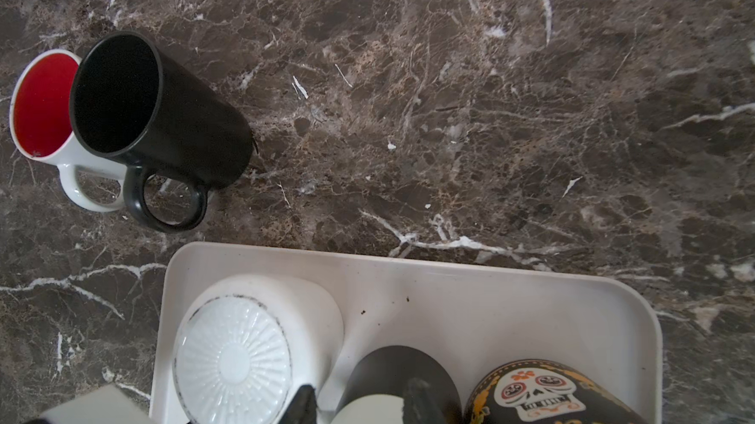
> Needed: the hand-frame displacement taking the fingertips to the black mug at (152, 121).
0.132m to the left, then 0.066m up, then 0.136m forward.
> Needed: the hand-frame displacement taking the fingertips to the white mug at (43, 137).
0.273m to the left, then 0.047m up, then 0.199m forward.
